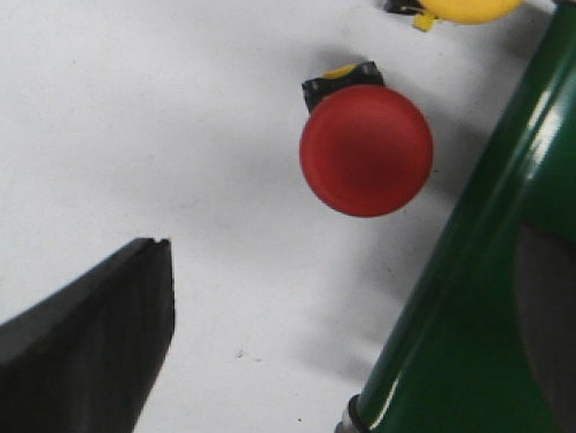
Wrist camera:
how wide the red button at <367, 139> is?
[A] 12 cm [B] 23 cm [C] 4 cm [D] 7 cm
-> [C]
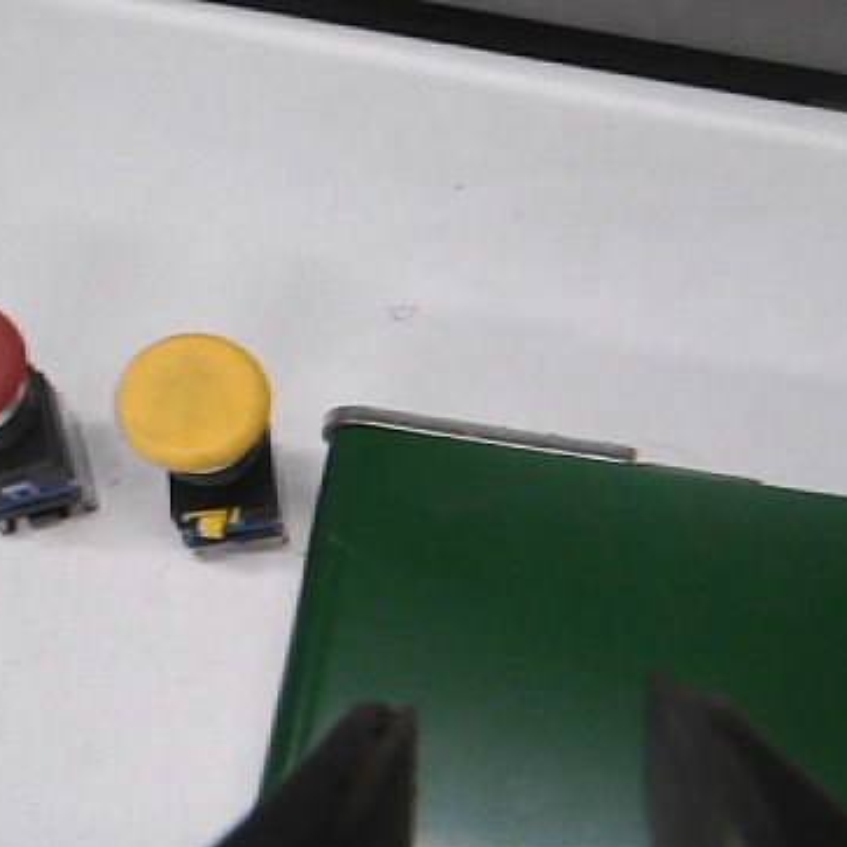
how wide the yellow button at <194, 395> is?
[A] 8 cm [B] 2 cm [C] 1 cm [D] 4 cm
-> [D]
